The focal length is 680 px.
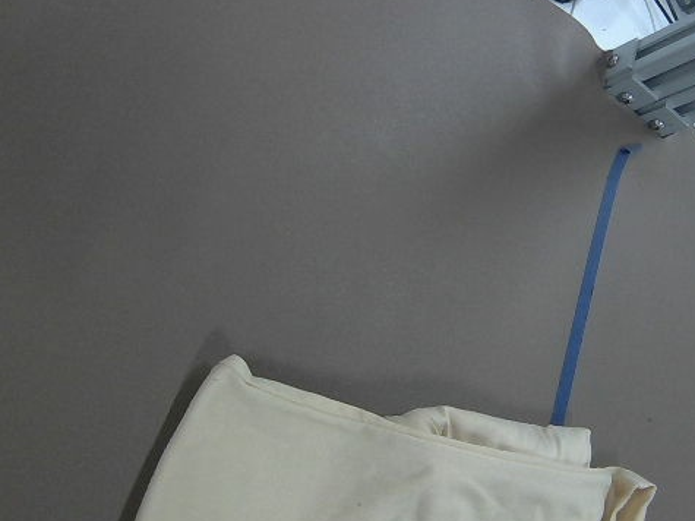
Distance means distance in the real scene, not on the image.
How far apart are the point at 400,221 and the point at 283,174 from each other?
0.216ft

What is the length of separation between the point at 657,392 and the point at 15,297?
361 millimetres

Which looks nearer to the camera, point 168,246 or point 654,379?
point 168,246

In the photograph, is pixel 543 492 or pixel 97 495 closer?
pixel 97 495

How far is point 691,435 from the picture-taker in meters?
0.429

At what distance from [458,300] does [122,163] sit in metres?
0.177

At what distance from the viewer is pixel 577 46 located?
17.02 inches

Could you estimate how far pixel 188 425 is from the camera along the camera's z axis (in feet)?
0.894

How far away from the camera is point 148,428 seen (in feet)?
0.890

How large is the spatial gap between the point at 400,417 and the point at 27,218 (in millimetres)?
182

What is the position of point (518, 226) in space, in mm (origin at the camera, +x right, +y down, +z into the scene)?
(98, -20, 384)

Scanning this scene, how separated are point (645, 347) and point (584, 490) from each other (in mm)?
104

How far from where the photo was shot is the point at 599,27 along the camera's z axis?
0.609 meters

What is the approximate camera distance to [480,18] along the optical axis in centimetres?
39.4

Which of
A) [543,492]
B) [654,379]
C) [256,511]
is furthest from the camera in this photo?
[654,379]

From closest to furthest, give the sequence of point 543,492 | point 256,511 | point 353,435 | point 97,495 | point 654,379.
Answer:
point 97,495 → point 256,511 → point 353,435 → point 543,492 → point 654,379

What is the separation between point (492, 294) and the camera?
366mm

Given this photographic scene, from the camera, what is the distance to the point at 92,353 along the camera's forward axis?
0.266m

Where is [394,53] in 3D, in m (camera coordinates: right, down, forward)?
(0.025, -0.111, 0.359)

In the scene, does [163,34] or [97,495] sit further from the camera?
[163,34]

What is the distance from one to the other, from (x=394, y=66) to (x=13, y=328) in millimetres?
219

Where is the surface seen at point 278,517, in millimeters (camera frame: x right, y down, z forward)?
(-28, 106, 288)

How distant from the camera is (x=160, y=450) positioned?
0.272 meters
